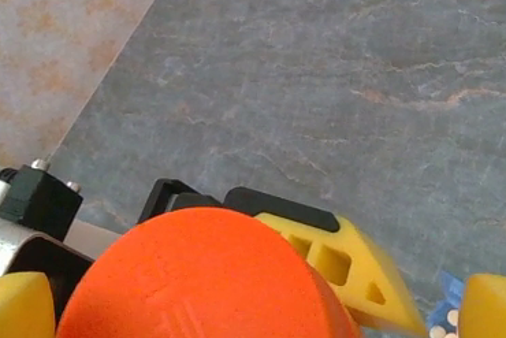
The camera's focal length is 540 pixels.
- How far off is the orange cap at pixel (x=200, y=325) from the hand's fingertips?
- approx. 1.2 centimeters
